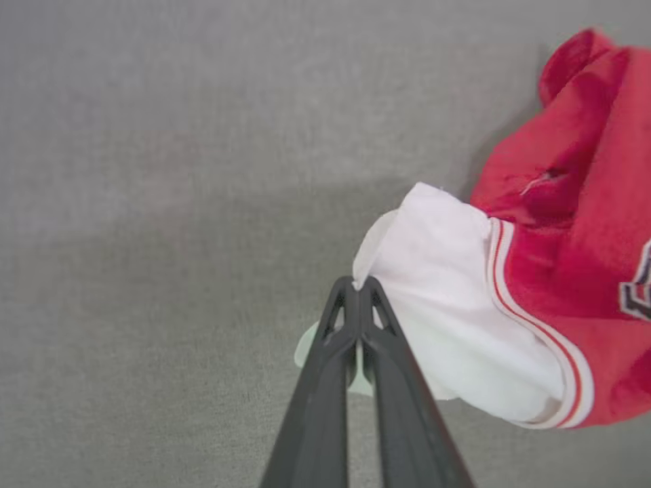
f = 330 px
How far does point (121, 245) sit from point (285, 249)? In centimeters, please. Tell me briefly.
As the crow flies, point (285, 249) to point (121, 245) is 10.5 centimetres.
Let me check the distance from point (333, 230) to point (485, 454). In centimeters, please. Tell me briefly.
A straight line from point (333, 230) to point (485, 454) would be 17.8 centimetres long.
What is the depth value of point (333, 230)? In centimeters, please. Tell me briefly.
The range from the camera to point (333, 230) is 22.3 centimetres.
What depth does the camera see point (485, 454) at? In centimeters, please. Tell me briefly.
Point (485, 454) has a depth from the camera of 20.8 centimetres.
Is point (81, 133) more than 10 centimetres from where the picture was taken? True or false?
true
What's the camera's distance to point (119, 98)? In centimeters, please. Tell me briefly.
In this image, the depth of point (119, 98) is roughly 24.4 centimetres.
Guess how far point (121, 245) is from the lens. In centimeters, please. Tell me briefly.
The camera is separated from point (121, 245) by 22.4 centimetres.
